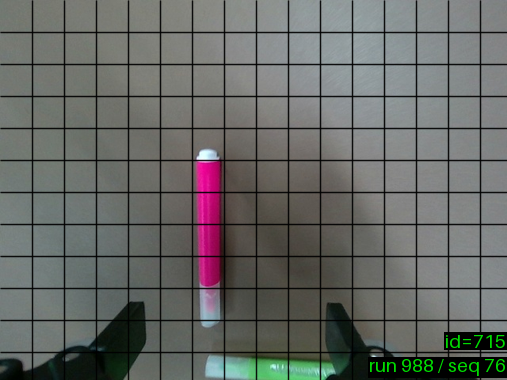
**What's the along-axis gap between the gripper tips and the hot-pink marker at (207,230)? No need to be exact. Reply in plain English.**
The hot-pink marker at (207,230) lies ahead of the gripper tips, along the gripper axis, by 5 centimeters.

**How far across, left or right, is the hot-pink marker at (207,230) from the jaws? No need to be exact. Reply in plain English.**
The side offset from the fingertips to the hot-pink marker at (207,230) works out to 2 centimeters left.

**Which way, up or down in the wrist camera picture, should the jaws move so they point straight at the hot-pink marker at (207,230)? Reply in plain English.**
In the camera picture, the vertical way to aim at the hot-pink marker at (207,230) is up.

